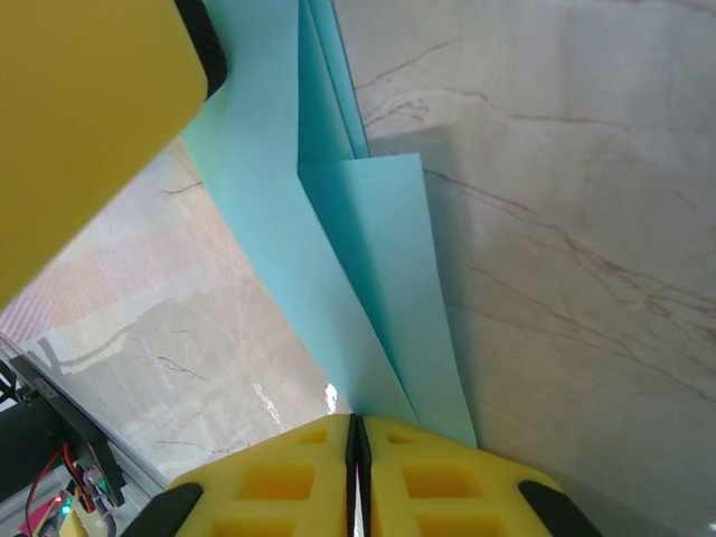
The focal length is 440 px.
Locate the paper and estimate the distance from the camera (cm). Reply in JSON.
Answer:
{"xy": [369, 224], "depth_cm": 7.0}

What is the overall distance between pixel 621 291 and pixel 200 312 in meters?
0.106

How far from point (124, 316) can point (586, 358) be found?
0.541ft

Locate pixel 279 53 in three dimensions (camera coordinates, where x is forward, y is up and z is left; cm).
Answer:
(6.8, 3.4, 1.2)

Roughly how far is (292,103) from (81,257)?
0.148m

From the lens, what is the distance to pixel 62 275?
0.208 metres

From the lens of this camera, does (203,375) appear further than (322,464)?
Yes

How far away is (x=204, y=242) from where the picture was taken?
0.108m

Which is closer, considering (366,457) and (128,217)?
(366,457)

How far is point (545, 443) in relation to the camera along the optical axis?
0.066 m

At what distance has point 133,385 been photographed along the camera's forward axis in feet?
0.657

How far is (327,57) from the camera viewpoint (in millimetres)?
64

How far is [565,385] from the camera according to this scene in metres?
0.060

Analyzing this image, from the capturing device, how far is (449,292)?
67 millimetres

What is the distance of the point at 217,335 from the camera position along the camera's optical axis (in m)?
0.124

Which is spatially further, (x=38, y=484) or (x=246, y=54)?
(x=38, y=484)

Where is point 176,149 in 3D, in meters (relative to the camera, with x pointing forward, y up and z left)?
(0.100, 0.028, 0.040)

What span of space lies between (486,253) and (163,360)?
13.8 cm
